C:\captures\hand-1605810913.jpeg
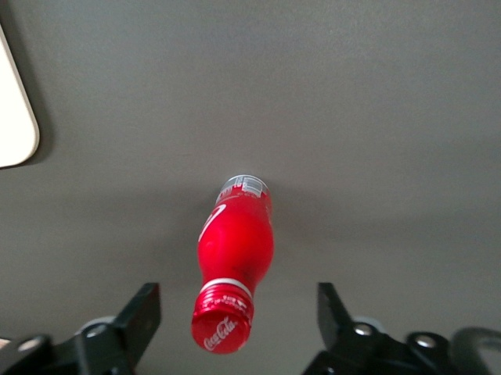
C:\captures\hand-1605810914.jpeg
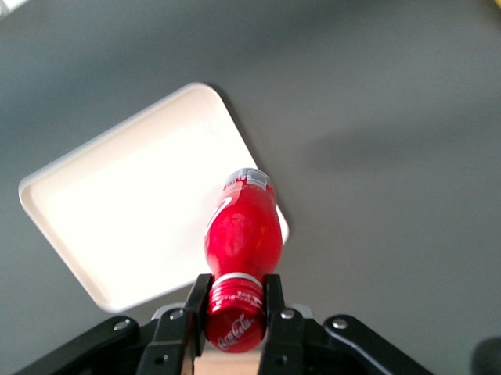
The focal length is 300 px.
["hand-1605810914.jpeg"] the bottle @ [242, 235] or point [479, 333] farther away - point [479, 333]
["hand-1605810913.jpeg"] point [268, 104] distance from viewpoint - 27 cm
